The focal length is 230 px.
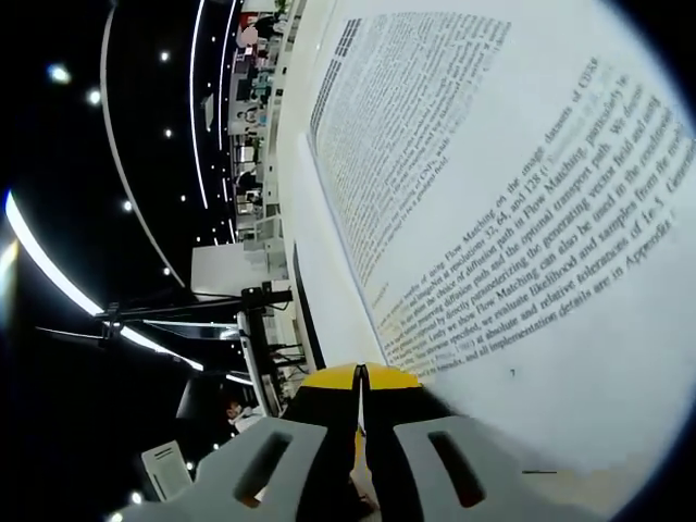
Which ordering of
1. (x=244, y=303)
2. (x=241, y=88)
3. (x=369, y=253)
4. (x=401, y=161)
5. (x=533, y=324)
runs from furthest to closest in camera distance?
(x=241, y=88) > (x=244, y=303) > (x=369, y=253) > (x=401, y=161) > (x=533, y=324)

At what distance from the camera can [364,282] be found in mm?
150

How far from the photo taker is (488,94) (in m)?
0.046

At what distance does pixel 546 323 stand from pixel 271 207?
3.231 m

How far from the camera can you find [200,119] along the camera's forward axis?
3.628m

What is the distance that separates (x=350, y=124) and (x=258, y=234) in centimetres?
333.4

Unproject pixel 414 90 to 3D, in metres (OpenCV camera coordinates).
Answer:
(0.026, -0.078, 0.078)

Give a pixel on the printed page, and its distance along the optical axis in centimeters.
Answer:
(489, 185), 5.7 centimeters

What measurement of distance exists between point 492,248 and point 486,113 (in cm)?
4.2

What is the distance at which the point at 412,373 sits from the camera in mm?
102

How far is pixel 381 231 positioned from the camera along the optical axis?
0.124 metres

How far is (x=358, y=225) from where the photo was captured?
5.88 inches

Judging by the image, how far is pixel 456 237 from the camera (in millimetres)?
73

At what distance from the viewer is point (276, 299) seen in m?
0.597

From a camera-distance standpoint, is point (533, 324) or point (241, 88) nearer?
point (533, 324)

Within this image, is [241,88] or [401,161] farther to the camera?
[241,88]

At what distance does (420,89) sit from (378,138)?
41 millimetres

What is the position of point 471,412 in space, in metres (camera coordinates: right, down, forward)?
(0.043, 0.055, 0.066)
